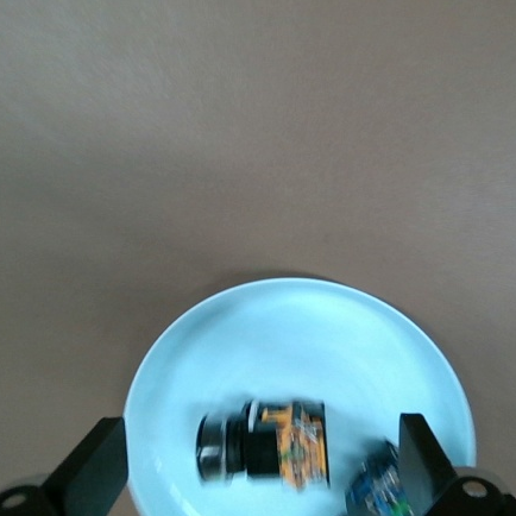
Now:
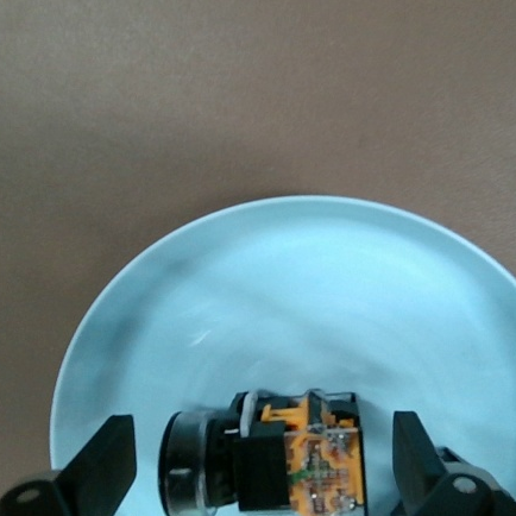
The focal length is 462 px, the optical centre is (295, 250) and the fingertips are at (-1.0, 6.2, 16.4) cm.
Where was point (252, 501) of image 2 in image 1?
[256, 470]
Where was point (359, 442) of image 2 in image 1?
[323, 434]
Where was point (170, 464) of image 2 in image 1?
[204, 446]
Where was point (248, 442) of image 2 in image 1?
[253, 435]
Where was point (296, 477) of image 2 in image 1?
[283, 456]
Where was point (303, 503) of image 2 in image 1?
[288, 472]
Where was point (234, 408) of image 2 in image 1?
[244, 412]
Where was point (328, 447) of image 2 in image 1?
[304, 437]
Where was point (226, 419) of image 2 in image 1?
[239, 419]
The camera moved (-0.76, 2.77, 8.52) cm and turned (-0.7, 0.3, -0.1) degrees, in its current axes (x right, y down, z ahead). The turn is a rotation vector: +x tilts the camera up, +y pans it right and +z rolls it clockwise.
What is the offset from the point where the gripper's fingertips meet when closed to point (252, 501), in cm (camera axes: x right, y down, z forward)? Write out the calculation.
In image 1: (256, 470)
Lens distortion: small
Corrected for the turn = (256, 470) rotated by (0.7, -0.3, 0.1) degrees = (253, 463)
Disparity in y = 463 - 501 = -38 px
Pixels from centre = 463 - 250 = 213 px
Depth = (focal length * move down - pixels from centre * move ahead) / disparity = (462 * 2.77 - 213 * 8.52) / (-38) = (1279.74 - 1814.76) / (-38) = -535.02 / (-38) = 14.1 cm
Right of the camera = (x - centre x) * depth / focal length = (252 - 295) * 14.1 / 462 = -1.3 cm
Down from the camera = (y - centre y) * depth / focal length = (501 - 250) * 14.1 / 462 = 7.7 cm
Offset = (right, down, depth) - fingertips = (-1.3, 7.7, 14.1) - (-1.0, 6.2, 16.4) = (-0.3, 1.5, -2.3) cm
Is that point where the fingertips would close? maybe
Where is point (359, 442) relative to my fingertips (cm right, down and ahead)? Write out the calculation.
In image 1: (323, 434)
Lens distortion: small
Corrected for the turn = (323, 434) rotated by (0.7, -0.3, 0.1) degrees = (320, 427)
Disparity in x = 320 - 359 = -39 px
Pixels from centre = 320 - 295 = 25 px
Depth = (focal length * move right - pixels from centre * move ahead) / disparity = (462 * (-0.76) - 25 * 8.52) / (-39) = (-351.12 - 213) / (-39) = -564.12 / (-39) = 14.5 cm
Right of the camera = (x - centre x) * depth / focal length = (359 - 295) * 14.5 / 462 = 2.0 cm
Down from the camera = (y - centre y) * depth / focal length = (442 - 250) * 14.5 / 462 = 6.0 cm
Offset = (right, down, depth) - fingertips = (2.0, 6.0, 14.5) - (-1.0, 6.2, 16.4) = (3.0, -0.2, -1.9) cm
Is that point where the fingertips would close? maybe
